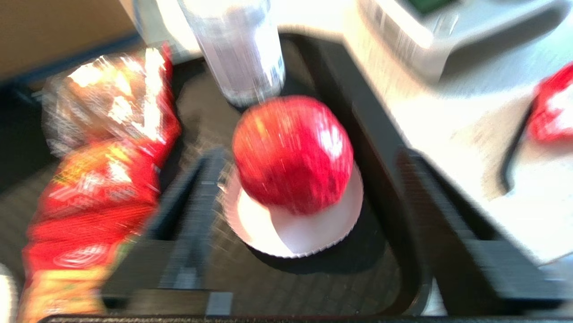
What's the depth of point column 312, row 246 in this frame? 19.6 cm
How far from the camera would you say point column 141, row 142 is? 23.7 cm
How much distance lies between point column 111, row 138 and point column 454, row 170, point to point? 28.0 cm
